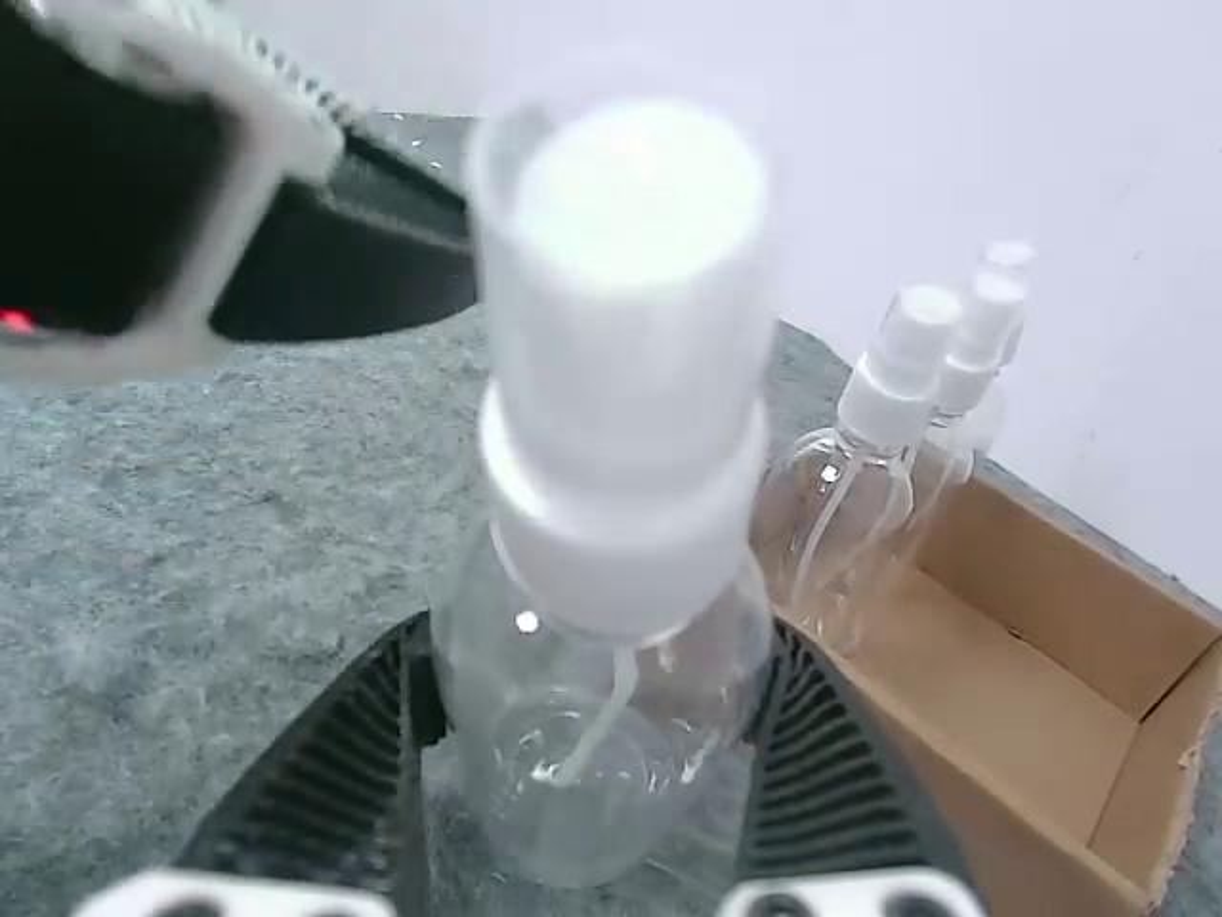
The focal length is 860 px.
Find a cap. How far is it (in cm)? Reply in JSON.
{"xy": [884, 405], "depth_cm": 27.1}
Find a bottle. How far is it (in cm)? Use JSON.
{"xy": [837, 495], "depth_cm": 28.3}
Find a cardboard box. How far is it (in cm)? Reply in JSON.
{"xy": [1041, 679], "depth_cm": 35.6}
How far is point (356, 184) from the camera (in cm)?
12.0
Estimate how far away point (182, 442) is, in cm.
31.9
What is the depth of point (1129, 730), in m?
0.341
